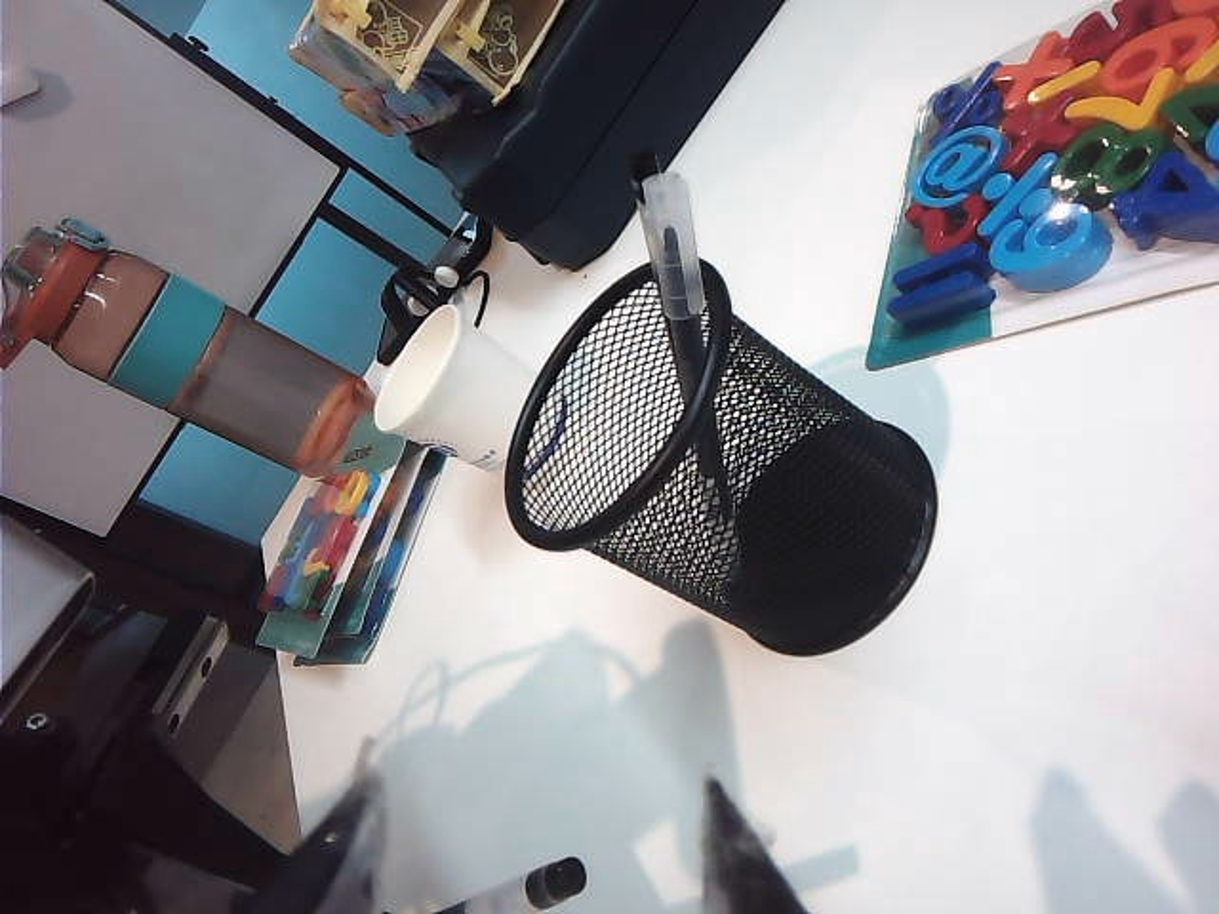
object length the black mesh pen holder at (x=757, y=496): 12.7 cm
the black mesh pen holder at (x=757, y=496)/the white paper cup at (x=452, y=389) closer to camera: the black mesh pen holder
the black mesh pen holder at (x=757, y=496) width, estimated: 7.4 cm
